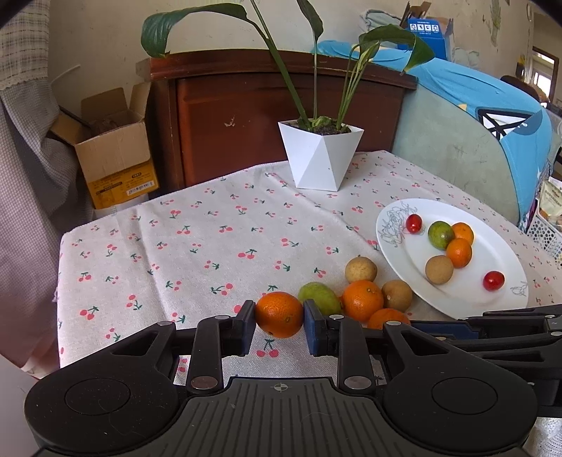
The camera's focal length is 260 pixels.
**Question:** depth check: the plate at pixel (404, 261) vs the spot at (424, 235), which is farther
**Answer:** In this photo, of the plate at pixel (404, 261) and the spot at (424, 235), the more distant one is the spot at (424, 235).

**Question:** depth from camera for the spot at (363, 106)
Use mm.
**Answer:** The spot at (363, 106) appears at a camera distance of 406 mm.

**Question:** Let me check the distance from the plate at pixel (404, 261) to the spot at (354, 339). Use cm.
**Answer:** The Euclidean distance from the plate at pixel (404, 261) to the spot at (354, 339) measures 17.0 cm.

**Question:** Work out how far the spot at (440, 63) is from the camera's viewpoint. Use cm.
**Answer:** In camera coordinates, the spot at (440, 63) has a depth of 35.9 cm.

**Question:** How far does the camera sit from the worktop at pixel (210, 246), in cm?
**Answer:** From the viewpoint of this photo, the worktop at pixel (210, 246) is 24.6 cm away.

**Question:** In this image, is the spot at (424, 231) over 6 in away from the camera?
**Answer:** yes

